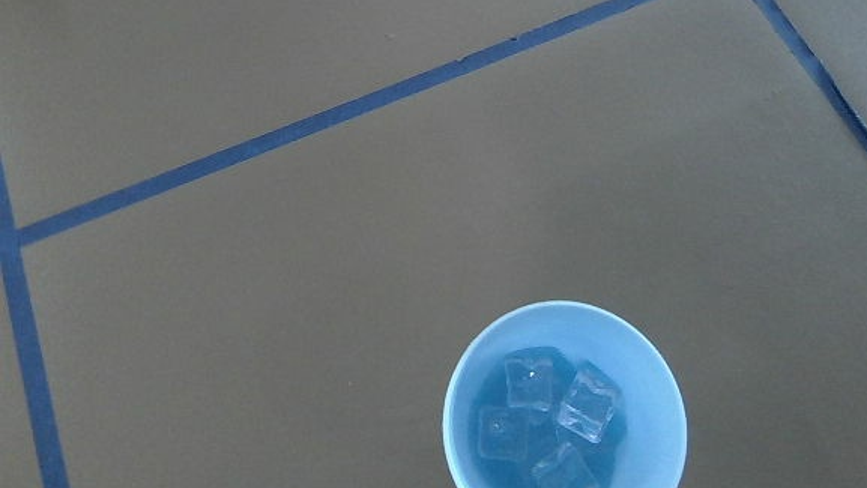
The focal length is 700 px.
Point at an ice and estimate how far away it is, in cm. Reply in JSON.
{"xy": [589, 404], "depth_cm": 27.1}
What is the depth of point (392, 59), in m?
0.37
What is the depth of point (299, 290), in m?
0.31
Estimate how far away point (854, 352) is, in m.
0.31
